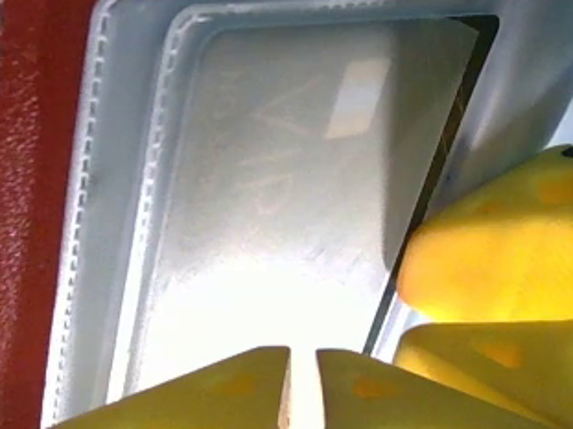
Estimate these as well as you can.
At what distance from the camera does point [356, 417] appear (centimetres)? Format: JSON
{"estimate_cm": 7.3}
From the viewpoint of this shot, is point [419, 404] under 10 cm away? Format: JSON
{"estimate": true}
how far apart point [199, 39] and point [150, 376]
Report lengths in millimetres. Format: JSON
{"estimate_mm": 48}
